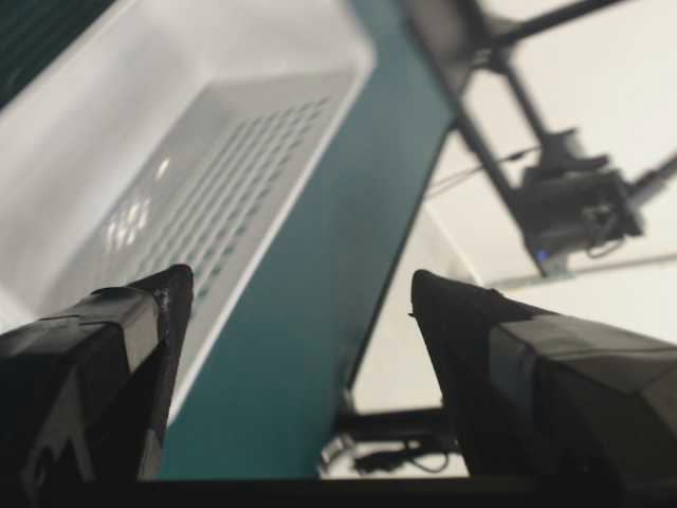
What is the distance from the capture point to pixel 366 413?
0.582m

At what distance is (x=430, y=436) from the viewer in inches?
21.17

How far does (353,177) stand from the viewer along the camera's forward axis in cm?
66.2

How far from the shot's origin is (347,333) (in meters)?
0.607

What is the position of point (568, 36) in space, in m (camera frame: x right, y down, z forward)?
(0.514, -0.452, 1.424)

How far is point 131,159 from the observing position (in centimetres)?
46.7

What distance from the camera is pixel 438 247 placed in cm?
212.4

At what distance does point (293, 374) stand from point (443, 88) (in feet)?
1.469

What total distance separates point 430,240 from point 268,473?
5.366 feet

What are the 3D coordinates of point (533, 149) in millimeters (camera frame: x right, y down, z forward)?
(315, -152, 1023)

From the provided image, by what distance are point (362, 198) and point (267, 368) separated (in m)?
0.218

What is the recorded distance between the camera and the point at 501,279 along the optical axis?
2.214 metres

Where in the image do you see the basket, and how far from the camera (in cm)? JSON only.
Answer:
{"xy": [191, 159], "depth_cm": 50.9}

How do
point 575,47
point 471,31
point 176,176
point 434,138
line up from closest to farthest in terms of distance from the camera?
1. point 176,176
2. point 434,138
3. point 471,31
4. point 575,47

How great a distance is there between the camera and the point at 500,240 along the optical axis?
209.0 cm

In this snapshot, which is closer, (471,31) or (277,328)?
(277,328)

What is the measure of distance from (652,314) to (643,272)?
0.162 m

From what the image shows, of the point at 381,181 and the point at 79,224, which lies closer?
the point at 79,224
